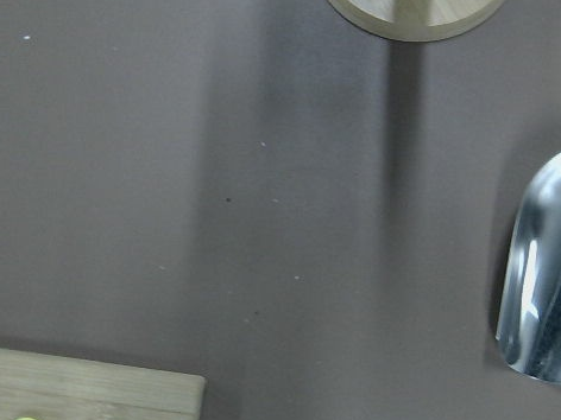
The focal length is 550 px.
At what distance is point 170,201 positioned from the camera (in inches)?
14.36

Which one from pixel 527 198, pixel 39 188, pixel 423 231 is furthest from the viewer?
pixel 39 188

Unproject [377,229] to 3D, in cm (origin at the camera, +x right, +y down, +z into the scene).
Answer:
(6.3, 1.3, 35.2)

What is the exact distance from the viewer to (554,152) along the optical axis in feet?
1.16

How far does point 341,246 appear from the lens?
351mm

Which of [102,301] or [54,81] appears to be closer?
[102,301]

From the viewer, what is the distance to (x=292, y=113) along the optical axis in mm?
371

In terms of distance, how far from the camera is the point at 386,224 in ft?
1.15

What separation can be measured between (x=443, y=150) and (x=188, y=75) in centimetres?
18.0

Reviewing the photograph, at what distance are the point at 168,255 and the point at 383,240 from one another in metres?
0.14

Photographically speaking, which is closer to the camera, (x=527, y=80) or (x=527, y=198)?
(x=527, y=198)

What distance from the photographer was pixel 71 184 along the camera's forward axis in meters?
0.37

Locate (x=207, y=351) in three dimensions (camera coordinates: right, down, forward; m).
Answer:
(-0.045, 0.088, 0.343)

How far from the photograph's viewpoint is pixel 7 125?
1.257 ft

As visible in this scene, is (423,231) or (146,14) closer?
(423,231)

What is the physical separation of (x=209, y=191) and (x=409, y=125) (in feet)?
0.46

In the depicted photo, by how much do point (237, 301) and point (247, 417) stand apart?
0.230ft

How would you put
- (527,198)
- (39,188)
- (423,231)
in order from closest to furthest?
1. (527,198)
2. (423,231)
3. (39,188)

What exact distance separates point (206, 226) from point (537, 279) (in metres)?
0.21

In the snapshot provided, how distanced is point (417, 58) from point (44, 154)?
0.26 meters

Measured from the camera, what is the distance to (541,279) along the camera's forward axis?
1.027 feet

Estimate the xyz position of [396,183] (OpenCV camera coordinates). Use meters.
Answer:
(0.076, -0.018, 0.357)

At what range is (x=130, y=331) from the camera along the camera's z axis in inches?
13.73
